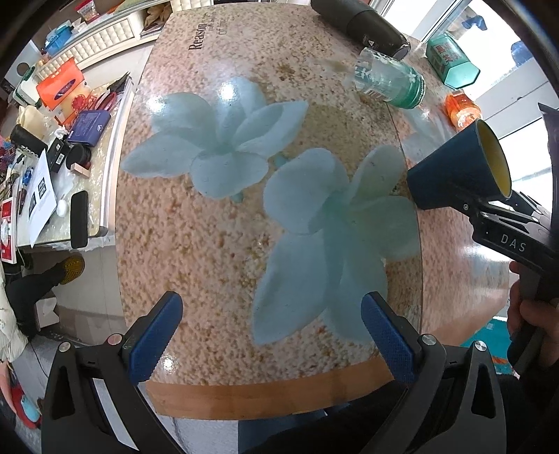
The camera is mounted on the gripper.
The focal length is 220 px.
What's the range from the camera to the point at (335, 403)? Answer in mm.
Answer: 179 millimetres
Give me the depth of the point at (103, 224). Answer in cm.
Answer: 44.7 centimetres
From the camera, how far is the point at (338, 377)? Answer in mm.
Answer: 183 millimetres
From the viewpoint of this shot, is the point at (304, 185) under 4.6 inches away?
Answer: nope
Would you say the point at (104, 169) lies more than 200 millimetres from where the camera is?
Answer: yep
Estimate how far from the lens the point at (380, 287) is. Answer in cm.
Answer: 19.6 centimetres
